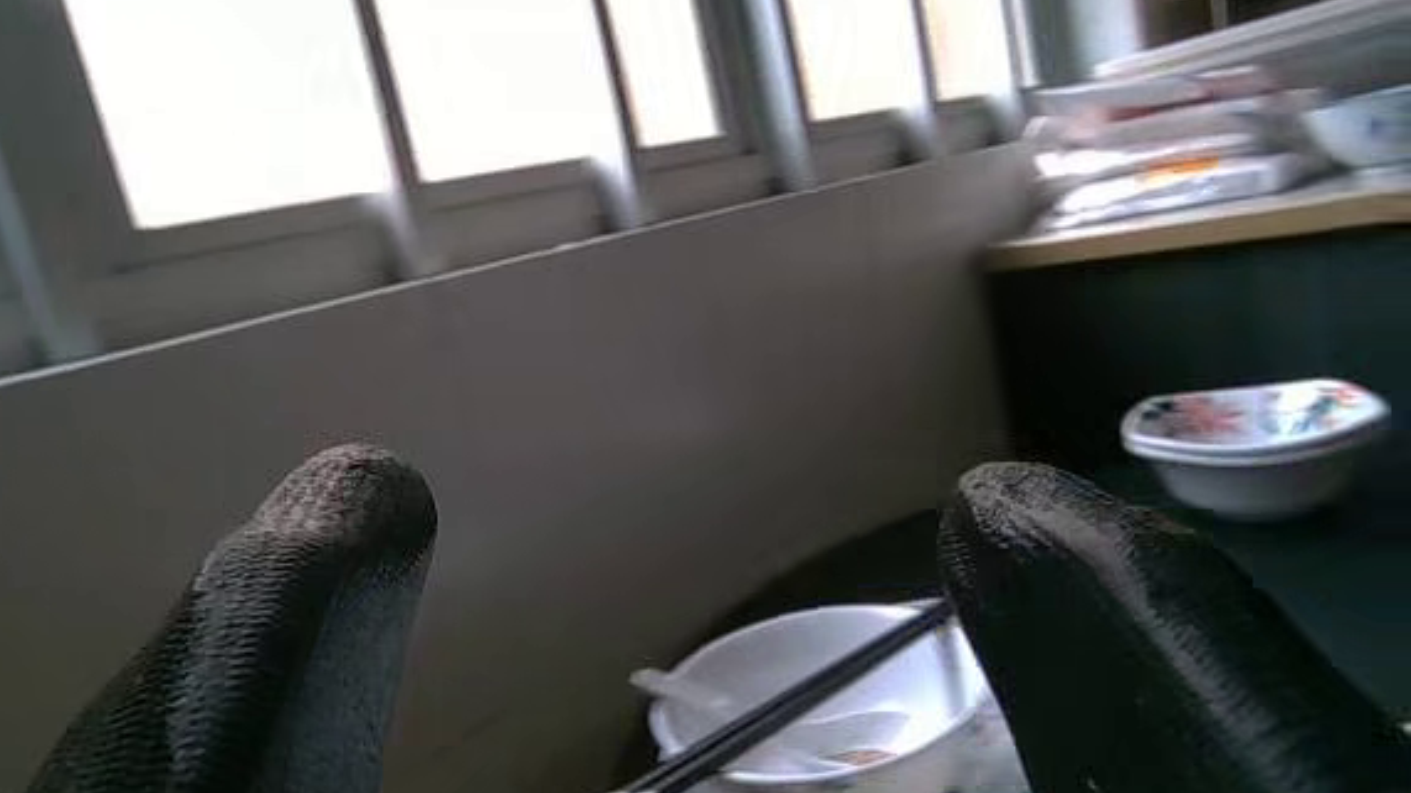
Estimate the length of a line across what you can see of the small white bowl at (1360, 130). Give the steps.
Physical span: about 5.3 cm
Edge pixels: (1357, 97), (1364, 166)
Apparent span = sqrt((1364 - 1357)^2 + (166 - 97)^2) = 69 px
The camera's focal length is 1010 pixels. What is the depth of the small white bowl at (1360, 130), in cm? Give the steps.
Distance from the camera = focal length * physical span / apparent span = 1010 * 5.3 / 69 = 77.6 cm
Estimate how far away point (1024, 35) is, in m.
1.122
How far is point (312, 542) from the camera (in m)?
0.078
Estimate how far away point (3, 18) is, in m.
0.467
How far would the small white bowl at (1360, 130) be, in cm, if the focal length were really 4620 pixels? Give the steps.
Distance from the camera = focal length * physical span / apparent span = 4620 * 5.3 / 69 = 354.9 cm
